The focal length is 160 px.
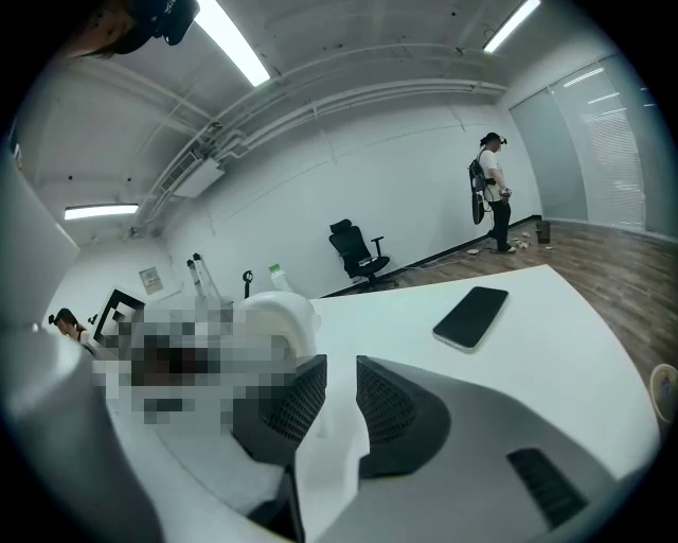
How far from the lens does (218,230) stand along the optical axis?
98.18 inches

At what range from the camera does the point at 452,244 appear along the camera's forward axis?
245.5cm

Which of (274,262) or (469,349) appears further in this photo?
(274,262)

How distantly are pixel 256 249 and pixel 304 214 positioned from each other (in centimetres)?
103.5

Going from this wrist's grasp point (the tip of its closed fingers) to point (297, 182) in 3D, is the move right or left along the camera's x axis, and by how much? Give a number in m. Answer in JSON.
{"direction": "left", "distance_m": 0.689}

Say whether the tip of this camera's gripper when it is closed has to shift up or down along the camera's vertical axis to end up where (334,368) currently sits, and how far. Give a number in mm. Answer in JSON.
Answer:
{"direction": "down", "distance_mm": 122}

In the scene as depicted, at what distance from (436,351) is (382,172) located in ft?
8.783

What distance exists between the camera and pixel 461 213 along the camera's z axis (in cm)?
229.2

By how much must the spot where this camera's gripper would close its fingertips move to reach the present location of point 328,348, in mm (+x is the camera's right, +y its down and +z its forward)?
(-20, 110, 229)

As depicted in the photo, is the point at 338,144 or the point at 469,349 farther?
the point at 338,144

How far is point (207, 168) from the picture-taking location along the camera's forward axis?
1719 mm

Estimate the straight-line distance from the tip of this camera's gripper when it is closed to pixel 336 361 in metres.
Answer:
0.219

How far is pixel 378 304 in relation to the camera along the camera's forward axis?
1.376 ft

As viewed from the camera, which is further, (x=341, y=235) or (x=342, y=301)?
(x=341, y=235)

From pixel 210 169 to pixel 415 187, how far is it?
3250 mm

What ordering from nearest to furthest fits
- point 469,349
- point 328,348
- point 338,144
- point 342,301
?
point 469,349, point 328,348, point 342,301, point 338,144

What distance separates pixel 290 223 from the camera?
96.19 inches

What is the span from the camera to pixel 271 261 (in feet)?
8.579

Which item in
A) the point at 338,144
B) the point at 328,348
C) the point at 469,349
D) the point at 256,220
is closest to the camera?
the point at 469,349

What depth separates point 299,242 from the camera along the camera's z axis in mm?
2522

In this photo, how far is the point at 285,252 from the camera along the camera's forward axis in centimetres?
257.3

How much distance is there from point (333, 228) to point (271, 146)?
178.7 centimetres

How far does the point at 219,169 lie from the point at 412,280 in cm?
351.6

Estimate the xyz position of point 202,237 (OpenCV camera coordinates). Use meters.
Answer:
(-2.736, -0.755, 2.535)

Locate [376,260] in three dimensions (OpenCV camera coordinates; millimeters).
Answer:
(501, -209, 2218)

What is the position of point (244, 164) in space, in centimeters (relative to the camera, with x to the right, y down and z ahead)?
(-167.9, -191.1, 219.2)

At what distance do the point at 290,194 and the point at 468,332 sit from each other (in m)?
2.720
